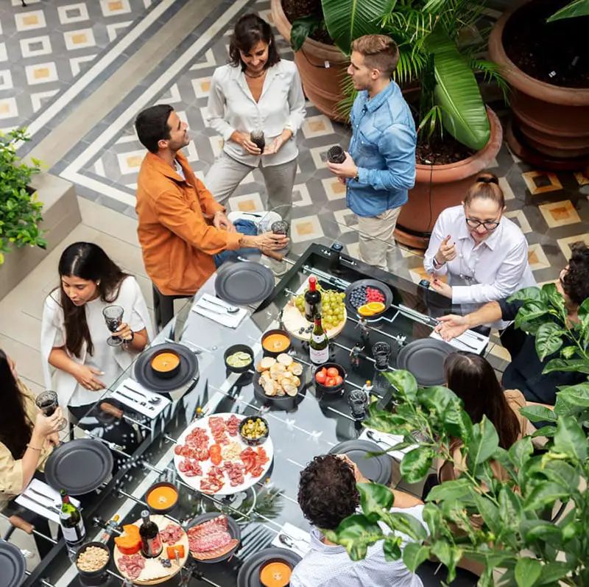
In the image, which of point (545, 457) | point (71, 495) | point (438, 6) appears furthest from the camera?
point (438, 6)

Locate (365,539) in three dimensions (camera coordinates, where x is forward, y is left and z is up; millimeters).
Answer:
(1352, -111, -384)

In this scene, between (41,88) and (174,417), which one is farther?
(41,88)

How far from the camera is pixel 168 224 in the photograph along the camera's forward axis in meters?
3.93

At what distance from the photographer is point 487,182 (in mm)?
3654

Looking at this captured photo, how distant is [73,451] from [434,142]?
299 centimetres

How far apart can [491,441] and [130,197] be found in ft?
14.9

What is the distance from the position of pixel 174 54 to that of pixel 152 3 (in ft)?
2.23

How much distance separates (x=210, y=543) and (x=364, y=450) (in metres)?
0.63

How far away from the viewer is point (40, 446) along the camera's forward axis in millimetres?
3281

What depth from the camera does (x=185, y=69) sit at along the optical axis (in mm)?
6398

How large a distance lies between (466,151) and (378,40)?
140cm

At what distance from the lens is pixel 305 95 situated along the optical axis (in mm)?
6117

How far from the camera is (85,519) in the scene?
3.02 meters

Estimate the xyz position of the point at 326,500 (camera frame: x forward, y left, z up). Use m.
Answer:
(2.50, -0.09, -0.60)

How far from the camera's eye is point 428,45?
4902 millimetres

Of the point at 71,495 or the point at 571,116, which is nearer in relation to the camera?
the point at 71,495

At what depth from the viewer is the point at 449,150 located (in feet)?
17.0

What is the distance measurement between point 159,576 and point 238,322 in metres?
1.11

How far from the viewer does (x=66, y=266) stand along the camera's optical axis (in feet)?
11.6

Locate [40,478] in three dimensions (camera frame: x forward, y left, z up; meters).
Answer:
(3.31, 0.97, -0.71)

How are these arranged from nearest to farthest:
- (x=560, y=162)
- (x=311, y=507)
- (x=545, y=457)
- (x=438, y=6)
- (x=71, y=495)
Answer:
(x=545, y=457) → (x=311, y=507) → (x=71, y=495) → (x=438, y=6) → (x=560, y=162)

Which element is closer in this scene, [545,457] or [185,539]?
[545,457]
